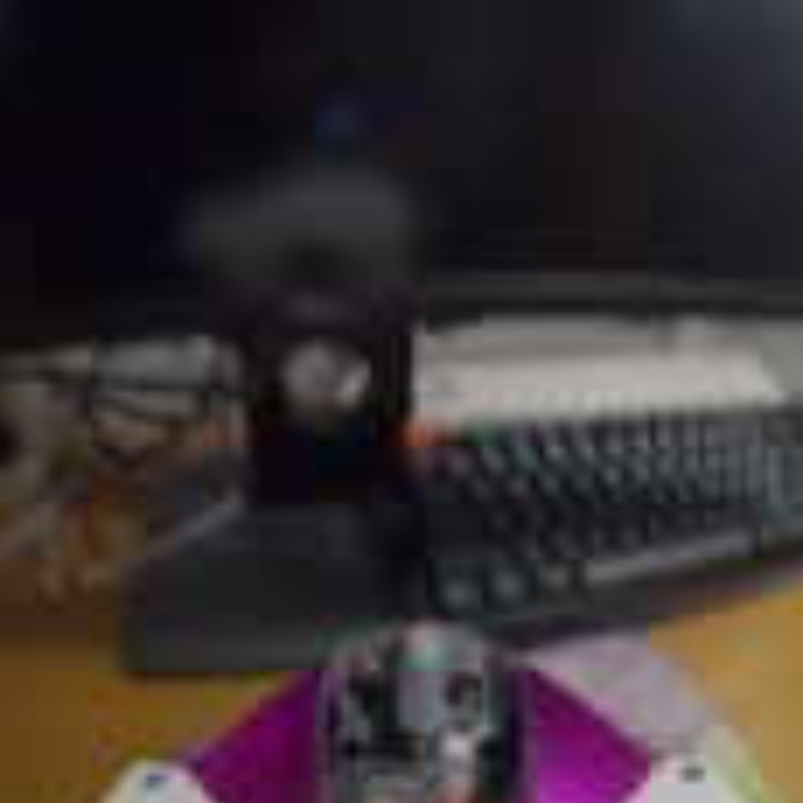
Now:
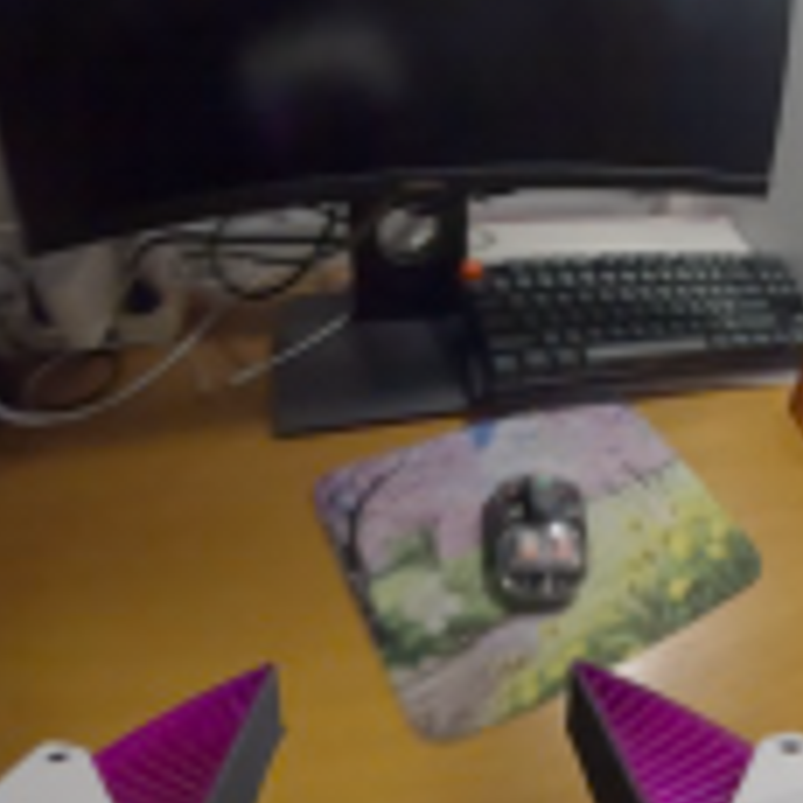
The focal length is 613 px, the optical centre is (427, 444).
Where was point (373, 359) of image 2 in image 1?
[272, 565]
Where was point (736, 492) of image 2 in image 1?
[790, 751]
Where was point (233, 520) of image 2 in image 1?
[60, 795]
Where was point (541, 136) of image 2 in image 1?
[527, 226]
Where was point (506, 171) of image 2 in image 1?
[467, 286]
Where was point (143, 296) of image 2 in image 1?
out of view
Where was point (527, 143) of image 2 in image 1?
[504, 238]
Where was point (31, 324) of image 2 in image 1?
out of view
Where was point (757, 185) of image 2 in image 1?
out of view
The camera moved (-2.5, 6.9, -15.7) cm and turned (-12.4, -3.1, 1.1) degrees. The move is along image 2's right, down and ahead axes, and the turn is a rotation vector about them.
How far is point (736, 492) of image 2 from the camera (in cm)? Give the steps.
Same point in image 1: (790, 751)
Lens distortion: too large to triangulate
Estimated depth ≈ 43.3 cm
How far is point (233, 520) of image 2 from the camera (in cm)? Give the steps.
Same point in image 1: (60, 795)
Lens distortion: too large to triangulate
Estimated depth ≈ 41.6 cm
